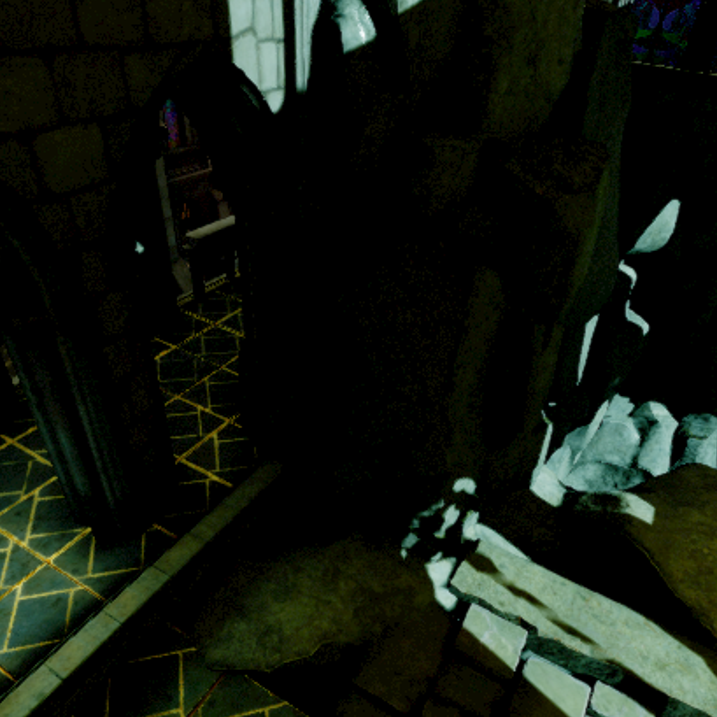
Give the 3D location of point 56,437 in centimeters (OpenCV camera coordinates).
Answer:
(-291, 80, 568)

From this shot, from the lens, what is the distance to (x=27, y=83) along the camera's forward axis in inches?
162

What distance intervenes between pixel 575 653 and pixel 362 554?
2635 mm

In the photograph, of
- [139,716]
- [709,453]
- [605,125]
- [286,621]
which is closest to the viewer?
[139,716]

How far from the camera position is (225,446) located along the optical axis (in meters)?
7.91

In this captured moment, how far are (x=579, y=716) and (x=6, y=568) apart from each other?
621 cm

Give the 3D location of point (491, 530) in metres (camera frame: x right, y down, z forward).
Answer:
(1.85, 2.38, 7.45)

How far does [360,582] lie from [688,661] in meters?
3.70

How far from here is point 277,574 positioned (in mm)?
6451

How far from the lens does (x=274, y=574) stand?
6.45m

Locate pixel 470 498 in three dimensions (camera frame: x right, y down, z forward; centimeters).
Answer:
(152, 190, 733)

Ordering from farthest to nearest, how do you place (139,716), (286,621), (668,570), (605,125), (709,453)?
(709,453) > (605,125) > (668,570) > (286,621) > (139,716)

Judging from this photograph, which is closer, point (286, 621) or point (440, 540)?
point (286, 621)

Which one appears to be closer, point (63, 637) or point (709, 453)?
point (63, 637)

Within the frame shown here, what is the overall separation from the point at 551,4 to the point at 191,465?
6937 mm

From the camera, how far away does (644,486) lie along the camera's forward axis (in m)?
7.91

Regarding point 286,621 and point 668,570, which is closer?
point 286,621

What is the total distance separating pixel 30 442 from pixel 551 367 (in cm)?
704

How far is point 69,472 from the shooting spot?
622 cm

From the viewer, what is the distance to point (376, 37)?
230 inches

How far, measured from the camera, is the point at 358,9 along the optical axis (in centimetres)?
576

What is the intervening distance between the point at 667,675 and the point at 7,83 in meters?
7.75

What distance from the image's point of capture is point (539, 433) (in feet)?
25.4
